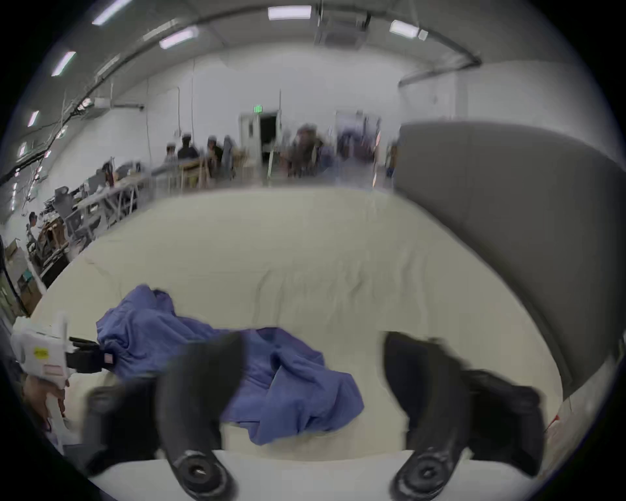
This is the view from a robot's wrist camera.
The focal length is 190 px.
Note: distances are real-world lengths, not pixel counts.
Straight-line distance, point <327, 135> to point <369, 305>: 693.6 cm.
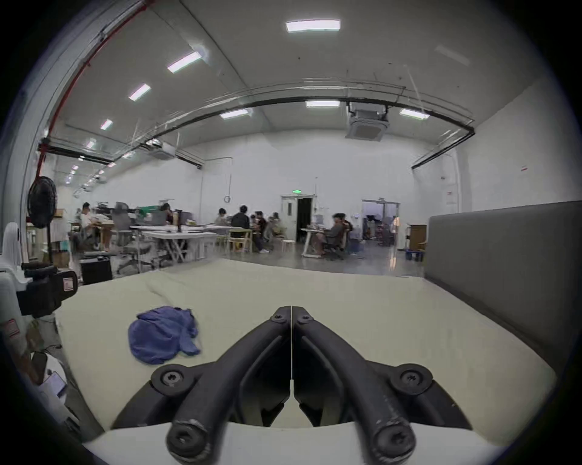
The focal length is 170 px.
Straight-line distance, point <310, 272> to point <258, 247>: 369.3 cm.
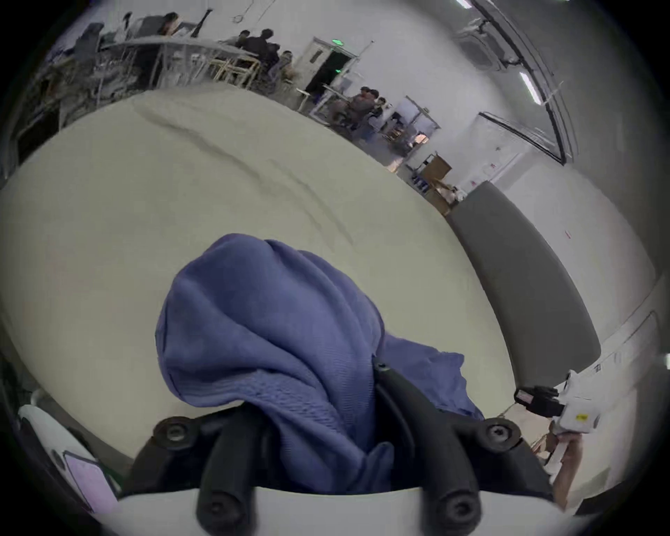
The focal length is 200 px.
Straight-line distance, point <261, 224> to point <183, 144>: 28.9 cm.
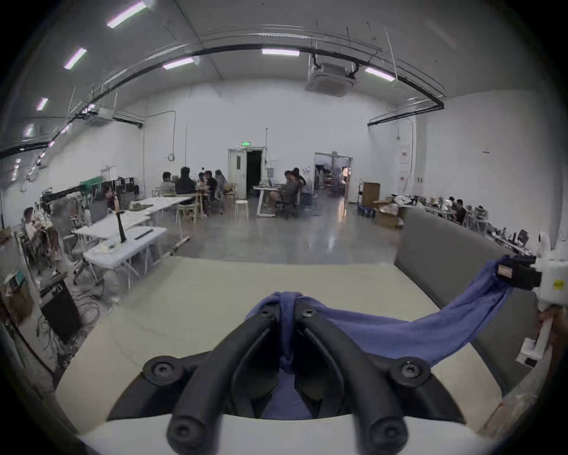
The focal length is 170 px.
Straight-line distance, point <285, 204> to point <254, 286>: 342.1 cm.
